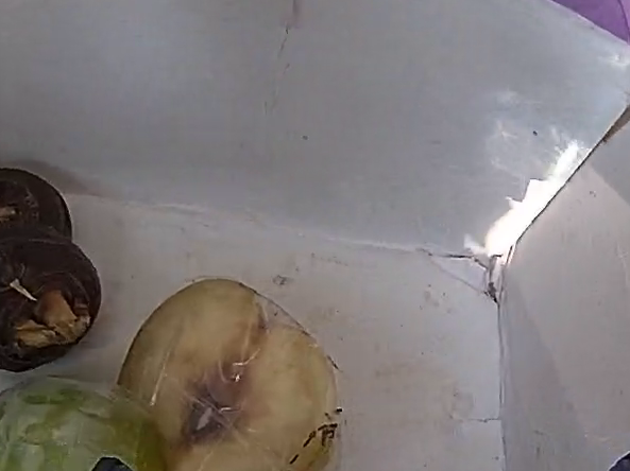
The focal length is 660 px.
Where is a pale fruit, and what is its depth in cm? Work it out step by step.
Position in the image: (240, 390)
Endpoints: (160, 431), (334, 373)
Size in the image = sqrt((334 - 160)^2 + (431 - 373)^2) = 183 px
True size: about 4.4 cm
Depth = focal length * true size / size in the image = 660 * 4.4 / 183 = 15.9 cm
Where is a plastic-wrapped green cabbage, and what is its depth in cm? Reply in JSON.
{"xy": [28, 442], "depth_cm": 12.6}
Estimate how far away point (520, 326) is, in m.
0.201
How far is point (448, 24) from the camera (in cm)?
14.5
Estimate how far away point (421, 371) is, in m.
0.199
